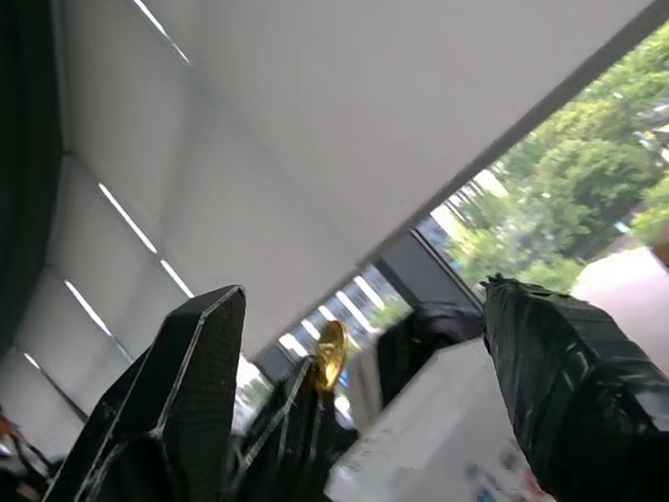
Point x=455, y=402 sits 0.268 m from the camera.
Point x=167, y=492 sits 0.063 m from the camera.
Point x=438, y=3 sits 0.831 m from the camera.
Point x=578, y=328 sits 0.073 m from the camera.
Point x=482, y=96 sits 0.875 m from the camera.
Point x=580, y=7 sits 0.720 m from the camera.
